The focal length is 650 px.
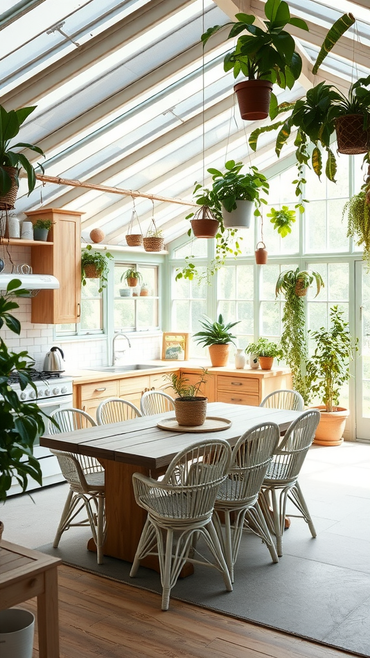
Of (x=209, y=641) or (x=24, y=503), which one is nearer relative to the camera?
(x=209, y=641)

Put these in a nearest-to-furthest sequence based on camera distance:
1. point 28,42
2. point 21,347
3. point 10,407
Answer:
1. point 10,407
2. point 28,42
3. point 21,347

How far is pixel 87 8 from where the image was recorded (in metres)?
4.33

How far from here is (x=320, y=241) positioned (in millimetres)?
7836

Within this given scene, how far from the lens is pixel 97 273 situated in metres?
6.77

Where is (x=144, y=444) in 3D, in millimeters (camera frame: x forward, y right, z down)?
(3975, -248, 706)

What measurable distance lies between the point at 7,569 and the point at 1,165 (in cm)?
187

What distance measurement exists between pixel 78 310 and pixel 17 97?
244cm

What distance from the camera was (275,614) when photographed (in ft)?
11.2

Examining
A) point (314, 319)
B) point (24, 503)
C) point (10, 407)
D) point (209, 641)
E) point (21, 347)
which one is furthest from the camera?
point (314, 319)

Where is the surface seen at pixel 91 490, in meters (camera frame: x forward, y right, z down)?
(4.23, -0.61, 1.05)

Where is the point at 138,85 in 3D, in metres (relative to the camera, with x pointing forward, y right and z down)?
(5.27, -0.38, -1.97)

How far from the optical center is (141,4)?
179 inches

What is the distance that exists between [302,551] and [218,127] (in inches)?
170

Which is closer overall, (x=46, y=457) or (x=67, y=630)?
(x=67, y=630)

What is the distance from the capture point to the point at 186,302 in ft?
28.8

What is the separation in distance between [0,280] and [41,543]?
2.20 meters

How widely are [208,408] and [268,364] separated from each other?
7.52 feet

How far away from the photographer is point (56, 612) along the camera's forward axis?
2.58 metres

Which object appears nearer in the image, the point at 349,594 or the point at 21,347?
the point at 349,594

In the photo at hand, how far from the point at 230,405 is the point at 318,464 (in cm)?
157

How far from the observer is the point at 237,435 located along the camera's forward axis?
421cm

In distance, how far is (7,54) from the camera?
4344mm
